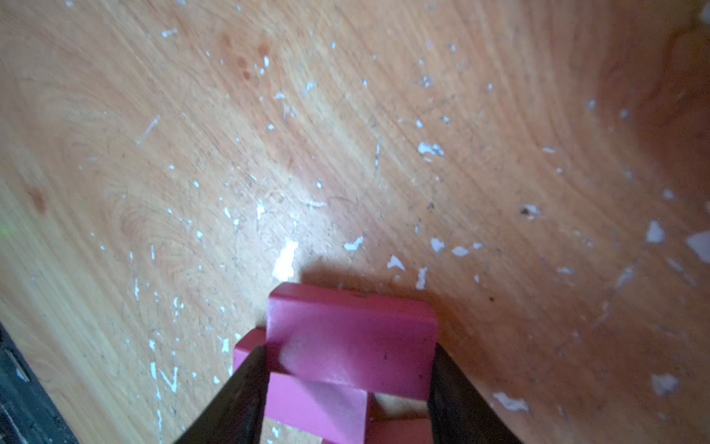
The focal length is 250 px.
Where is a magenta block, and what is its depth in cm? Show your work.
Location: (356, 339)
Opposite edges: (266, 328), (434, 352)
Size in the image = √((434 − 266)² + (352 − 328)²) = 170 px
True size ≈ 5.9 cm
Distance = focal length × true size / size in the image = 250 × 5.9 / 170 = 8.7 cm
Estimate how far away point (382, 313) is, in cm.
8.4
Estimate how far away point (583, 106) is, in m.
0.077
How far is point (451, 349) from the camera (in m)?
0.099
